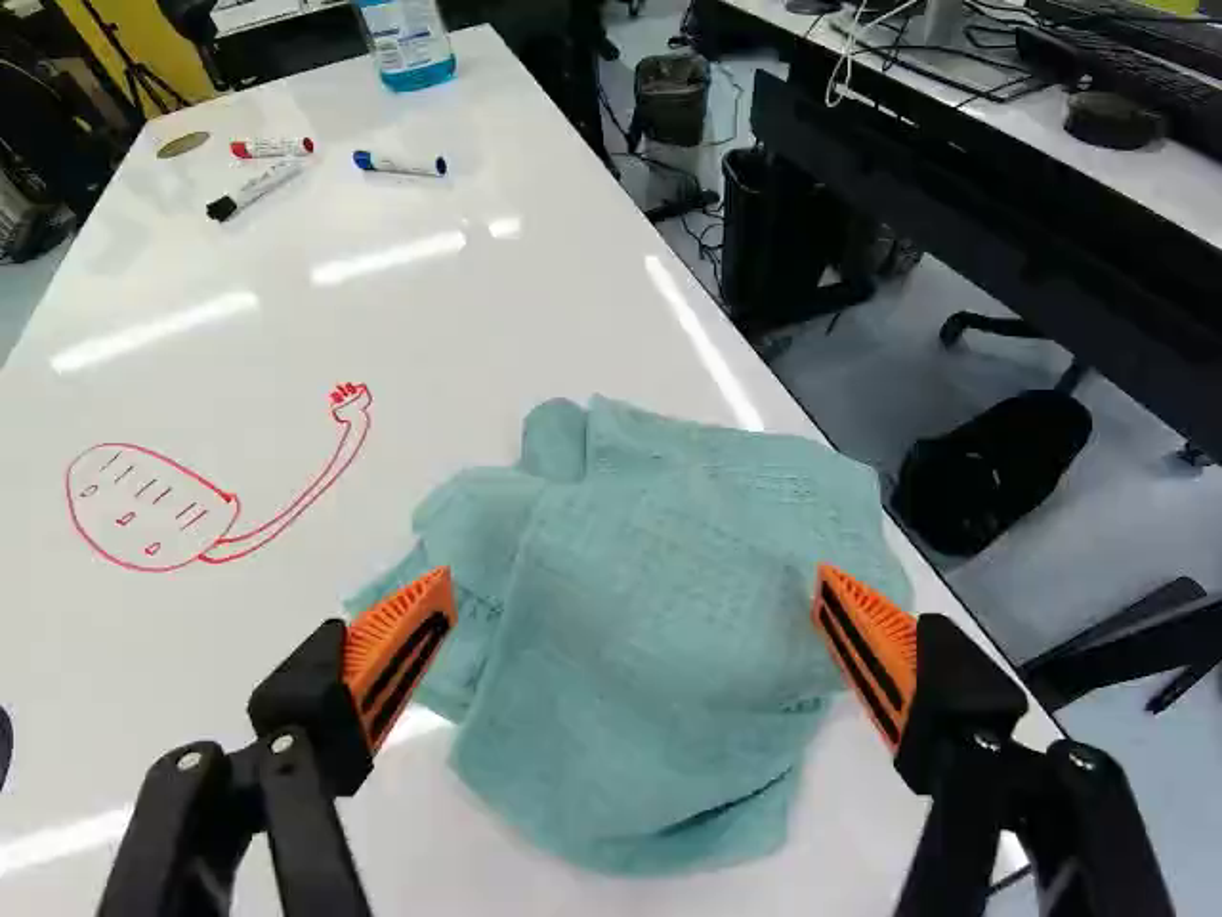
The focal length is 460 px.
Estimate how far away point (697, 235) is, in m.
1.777
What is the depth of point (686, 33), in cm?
300.2
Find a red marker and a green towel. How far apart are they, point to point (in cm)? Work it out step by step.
Red marker: pixel (273, 146), depth ≈ 55.3 cm
Green towel: pixel (650, 633), depth ≈ 16.3 cm
Offset across the image ≈ 65.1 cm
Depth offset = 55.3 - 16.3 = 39.0 cm
Straight-line distance = √(offset across the image² + depth offset²) = √(65.1² + 39.0²) = 75.9 cm
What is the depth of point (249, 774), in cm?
10.0
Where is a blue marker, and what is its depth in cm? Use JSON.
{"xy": [403, 167], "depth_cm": 49.2}
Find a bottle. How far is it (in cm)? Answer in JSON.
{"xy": [405, 42], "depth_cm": 59.8}
